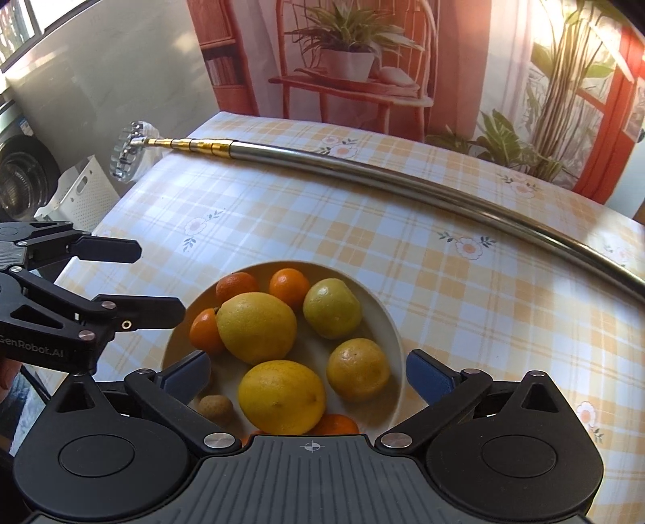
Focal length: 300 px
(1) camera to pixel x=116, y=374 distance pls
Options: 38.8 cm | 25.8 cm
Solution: 25.8 cm
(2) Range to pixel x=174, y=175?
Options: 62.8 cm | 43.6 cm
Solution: 43.6 cm
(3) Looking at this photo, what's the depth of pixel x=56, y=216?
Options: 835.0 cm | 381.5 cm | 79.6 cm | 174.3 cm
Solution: 79.6 cm
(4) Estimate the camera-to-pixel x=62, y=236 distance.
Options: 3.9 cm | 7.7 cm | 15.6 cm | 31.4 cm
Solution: 15.6 cm
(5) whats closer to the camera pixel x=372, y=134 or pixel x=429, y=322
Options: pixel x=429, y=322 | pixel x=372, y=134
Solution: pixel x=429, y=322
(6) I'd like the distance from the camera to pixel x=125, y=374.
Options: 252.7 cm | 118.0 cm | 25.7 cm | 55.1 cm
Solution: 25.7 cm
